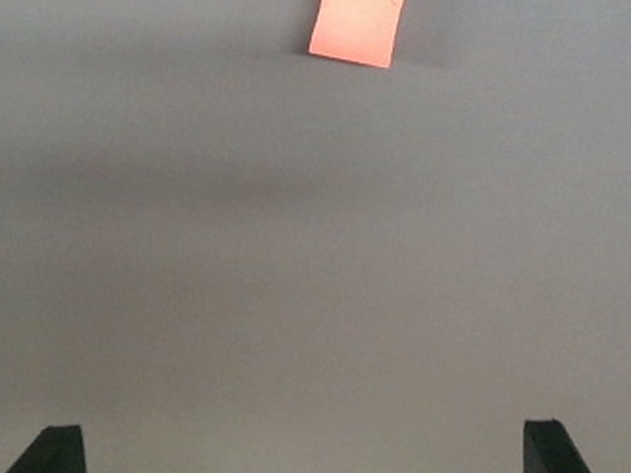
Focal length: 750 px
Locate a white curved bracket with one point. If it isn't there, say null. null
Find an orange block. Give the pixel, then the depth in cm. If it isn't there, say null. (x=360, y=16), 52.0 centimeters
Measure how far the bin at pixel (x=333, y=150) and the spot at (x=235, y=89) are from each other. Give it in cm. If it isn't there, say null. null
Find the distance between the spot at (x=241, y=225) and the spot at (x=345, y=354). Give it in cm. It comes to 15.1 centimeters.
